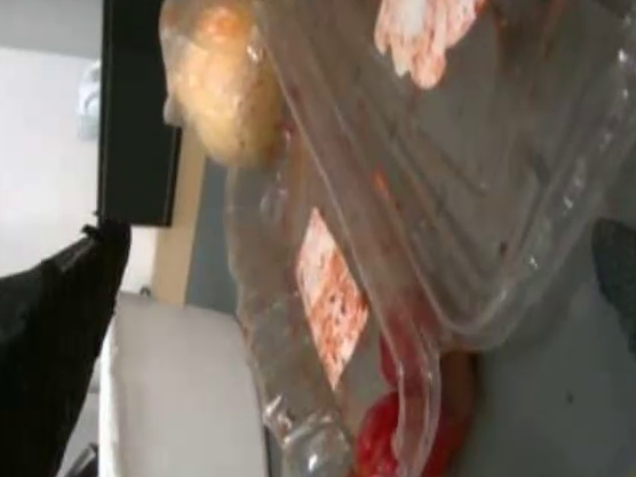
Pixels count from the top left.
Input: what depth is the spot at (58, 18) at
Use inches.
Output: 32.0 in
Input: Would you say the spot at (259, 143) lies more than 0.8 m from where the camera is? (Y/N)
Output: N
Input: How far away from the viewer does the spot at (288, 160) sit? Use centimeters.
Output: 31.9 cm
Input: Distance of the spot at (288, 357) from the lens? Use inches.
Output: 10.1 in
